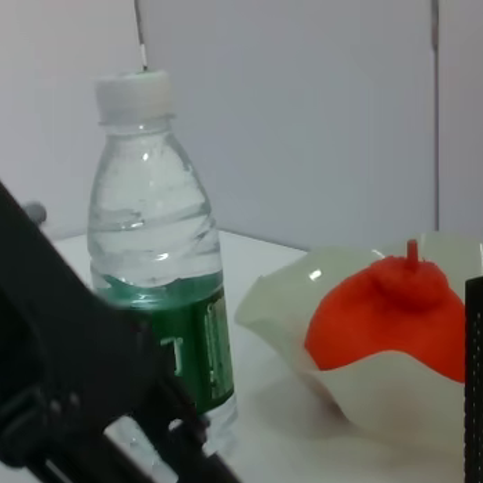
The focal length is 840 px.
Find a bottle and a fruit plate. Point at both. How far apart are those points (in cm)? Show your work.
Bottle: at (152, 235), depth ≈ 35.8 cm
Fruit plate: at (402, 402), depth ≈ 36.4 cm
Gap in the image plane ≈ 12.9 cm
Depth gap = 36.4 - 35.8 = 0.6 cm
Distance = √(gap in the image plane² + depth gap²) = √(12.9² + 0.6²) = 12.9 cm
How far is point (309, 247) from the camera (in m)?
0.745
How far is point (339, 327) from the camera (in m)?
0.416
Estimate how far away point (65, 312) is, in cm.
24.7
